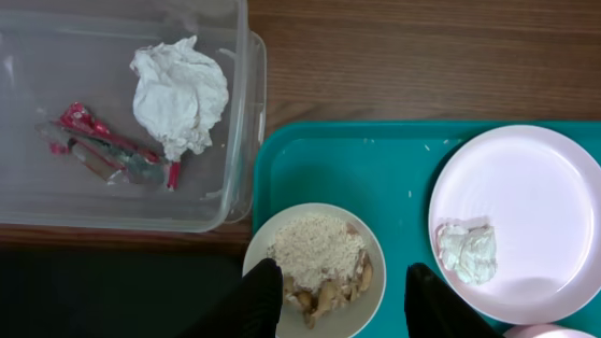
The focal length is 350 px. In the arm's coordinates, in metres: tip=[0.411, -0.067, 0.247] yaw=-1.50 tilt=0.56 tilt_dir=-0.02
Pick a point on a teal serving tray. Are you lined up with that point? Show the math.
Teal serving tray: pixel (361, 167)
Where the gripper would land: (331, 215)
Offset right in the image ~ 0.029 m
Offset up in the image ~ 0.046 m
Image right, in the arm's axes = (cos(yaw), sin(yaw)) = (cos(-1.50), sin(-1.50)) = (0.071, -0.997)
Image up, in the arm's axes = (-sin(yaw), cos(yaw)) = (0.997, 0.071)
Move = offset right * image right + offset up * image up = 0.029 * (0.071, -0.997) + 0.046 * (0.997, 0.071) = (0.048, -0.026) m
New position = tip + move = (0.411, -0.067) + (0.048, -0.026) = (0.459, -0.093) m
Length of the move = sqrt(0.048**2 + (-0.026)**2) = 0.055 m
Lined up (within 0.02 m)? 0.055 >= 0.02, so no
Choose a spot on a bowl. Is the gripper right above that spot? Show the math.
Bowl: pixel (342, 323)
Where the gripper would land: (331, 215)
Offset right in the image ~ 0.010 m
Offset up in the image ~ -0.092 m
Image right, in the arm's axes = (cos(yaw), sin(yaw)) = (cos(-1.50), sin(-1.50)) = (0.071, -0.997)
Image up, in the arm's axes = (-sin(yaw), cos(yaw)) = (0.997, 0.071)
Move = offset right * image right + offset up * image up = 0.010 * (0.071, -0.997) + (-0.092) * (0.997, 0.071) = (-0.091, -0.017) m
New position = tip + move = (0.411, -0.067) + (-0.091, -0.017) = (0.320, -0.084) m
Length of the move = sqrt((-0.091)**2 + (-0.017)**2) = 0.093 m
Lined up (within 0.02 m)? 0.093 >= 0.02, so no
